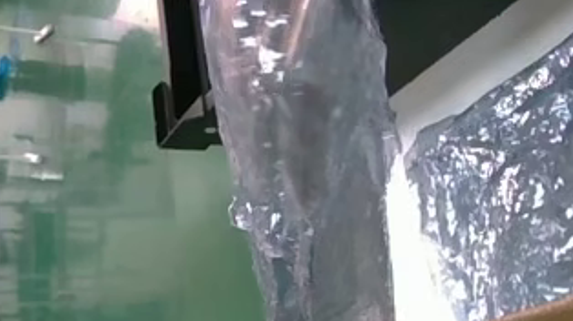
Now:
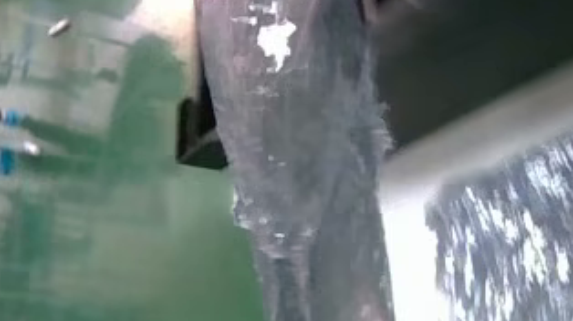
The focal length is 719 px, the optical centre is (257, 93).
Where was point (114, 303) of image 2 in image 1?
[134, 299]
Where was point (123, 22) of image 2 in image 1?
[106, 20]
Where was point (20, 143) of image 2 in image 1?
[22, 154]
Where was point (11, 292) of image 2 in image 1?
[32, 302]
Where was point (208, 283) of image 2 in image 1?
[223, 266]
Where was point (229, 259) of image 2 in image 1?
[240, 240]
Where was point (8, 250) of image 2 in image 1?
[24, 261]
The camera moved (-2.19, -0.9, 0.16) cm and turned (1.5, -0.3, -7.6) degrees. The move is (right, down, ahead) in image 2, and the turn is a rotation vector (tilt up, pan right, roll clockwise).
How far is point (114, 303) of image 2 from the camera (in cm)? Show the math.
Match in image 1: (134, 299)
Lens distortion: small
With the camera's turn undone = (134, 299) rotated by (-1.5, 0.3, 7.6) degrees = (109, 301)
Disparity in x = 109 − 114 = -5 px, too small to triangulate
Depth by eye ≈ 349.1 cm
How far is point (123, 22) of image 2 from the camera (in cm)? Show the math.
Match in image 1: (106, 20)
Lens distortion: small
With the camera's turn undone = (106, 20) rotated by (-1.5, 0.3, 7.6) degrees = (120, 20)
Disparity in x = 120 − 123 = -3 px, too small to triangulate
Depth by eye ≈ 444.0 cm
